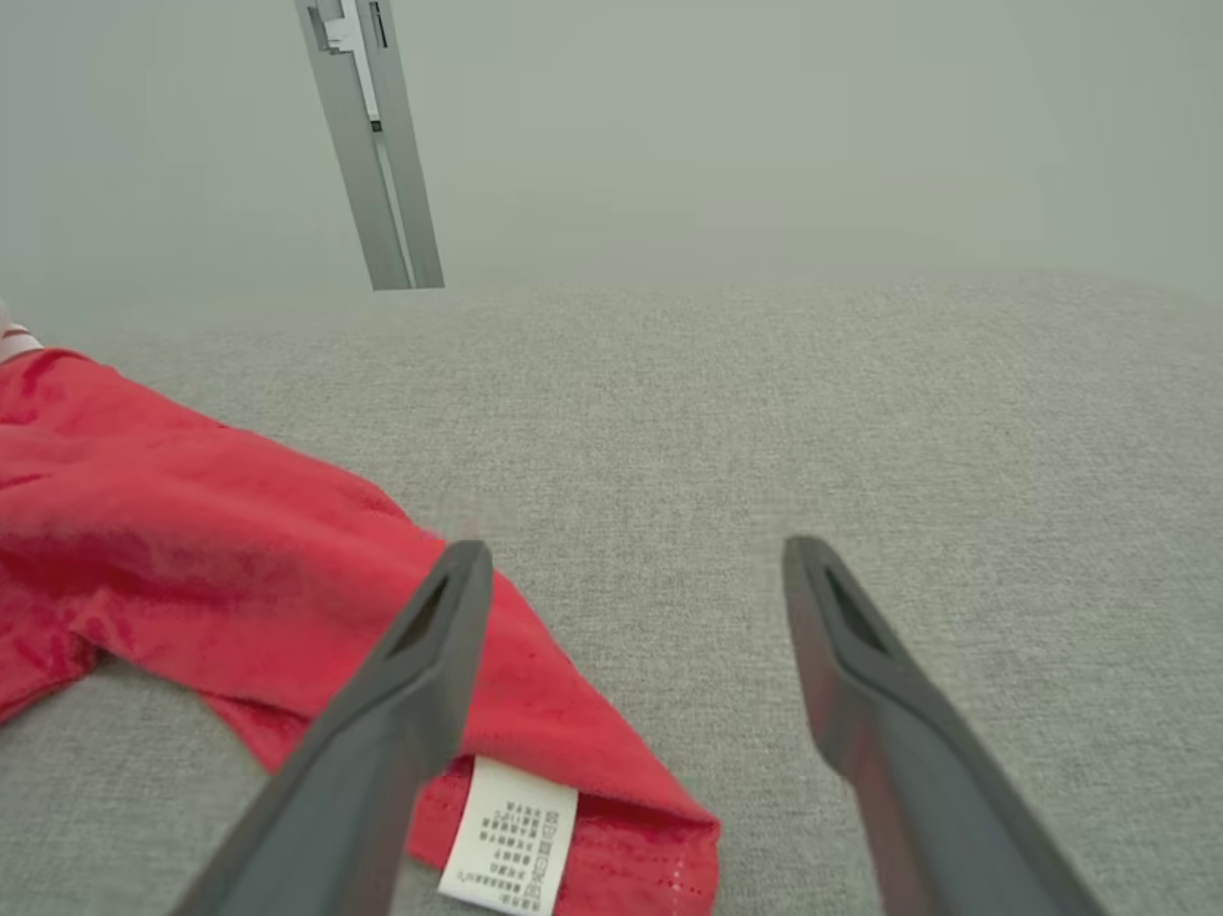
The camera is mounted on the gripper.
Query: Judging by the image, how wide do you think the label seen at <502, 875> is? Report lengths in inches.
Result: 1.0
